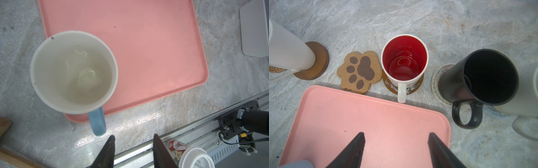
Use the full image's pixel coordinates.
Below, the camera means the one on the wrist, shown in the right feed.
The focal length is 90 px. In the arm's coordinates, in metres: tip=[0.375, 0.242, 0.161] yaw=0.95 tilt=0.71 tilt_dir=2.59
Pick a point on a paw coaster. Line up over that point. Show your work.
Paw coaster: at (359, 71)
Where the gripper would land: (401, 120)
Error right in the picture ≈ -0.119 m
Error up in the picture ≈ 0.123 m
Picture right, in the arm's axes = (cos(yaw), sin(yaw)) = (cos(0.95), sin(0.95)) = (0.582, 0.813)
Picture up, in the arm's axes = (-sin(yaw), cos(yaw)) = (-0.813, 0.582)
Move = error right * picture right + error up * picture up = -0.119 * (0.582, 0.813) + 0.123 * (-0.813, 0.582) = (-0.169, -0.025) m
New position = tip + move = (0.375, 0.242) + (-0.169, -0.025) = (0.206, 0.217) m
Length of the move = sqrt((-0.169)^2 + (-0.025)^2) = 0.171 m
Already lined up (within 0.02 m)? 0.171 >= 0.02, so no
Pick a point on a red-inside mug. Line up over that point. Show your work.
Red-inside mug: at (404, 58)
Where the gripper would land: (401, 120)
Error right in the picture ≈ 0.009 m
Error up in the picture ≈ 0.140 m
Picture right, in the arm's axes = (cos(yaw), sin(yaw)) = (cos(0.95), sin(0.95)) = (0.582, 0.813)
Picture up, in the arm's axes = (-sin(yaw), cos(yaw)) = (-0.813, 0.582)
Move = error right * picture right + error up * picture up = 0.009 * (0.582, 0.813) + 0.140 * (-0.813, 0.582) = (-0.109, 0.089) m
New position = tip + move = (0.375, 0.242) + (-0.109, 0.089) = (0.266, 0.331) m
Length of the move = sqrt((-0.109)^2 + 0.089^2) = 0.141 m
Already lined up (within 0.02 m)? 0.141 >= 0.02, so no
